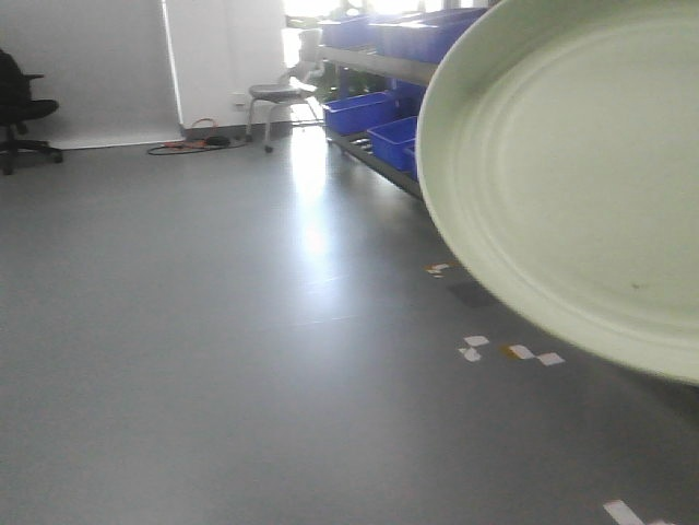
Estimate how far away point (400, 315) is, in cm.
189.1
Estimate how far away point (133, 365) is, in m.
1.636
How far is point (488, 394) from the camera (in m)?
1.476
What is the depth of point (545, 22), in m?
0.291
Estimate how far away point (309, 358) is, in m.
1.656
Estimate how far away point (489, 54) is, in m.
0.289
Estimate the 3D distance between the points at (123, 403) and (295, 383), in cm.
46.9
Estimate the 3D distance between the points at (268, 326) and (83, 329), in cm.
63.8
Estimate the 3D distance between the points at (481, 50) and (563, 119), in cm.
6.0
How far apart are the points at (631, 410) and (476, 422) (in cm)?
41.1
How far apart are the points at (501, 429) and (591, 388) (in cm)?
33.0
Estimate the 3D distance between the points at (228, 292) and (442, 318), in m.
0.812
